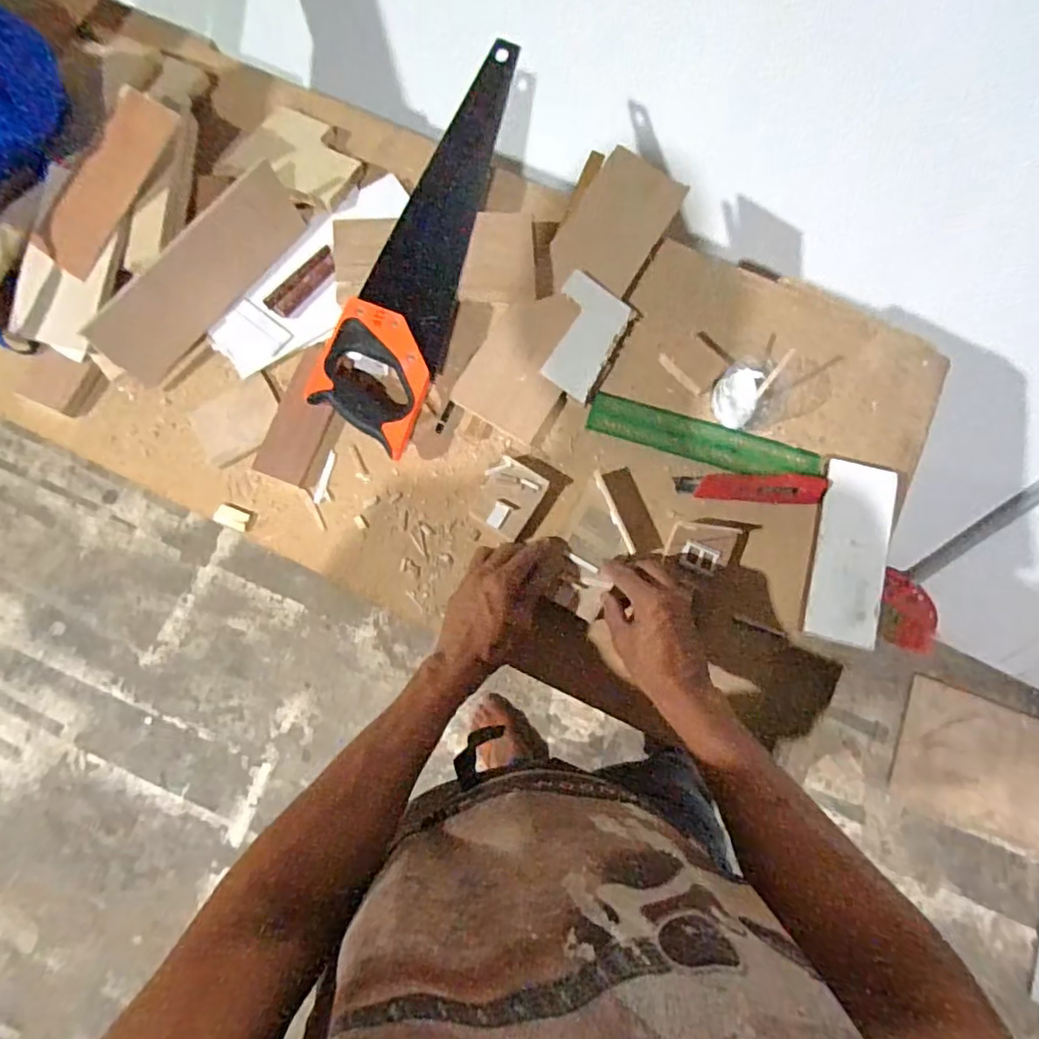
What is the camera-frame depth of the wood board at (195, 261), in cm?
62.7
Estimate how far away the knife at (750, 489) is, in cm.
64.9
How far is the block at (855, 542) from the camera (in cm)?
63.0
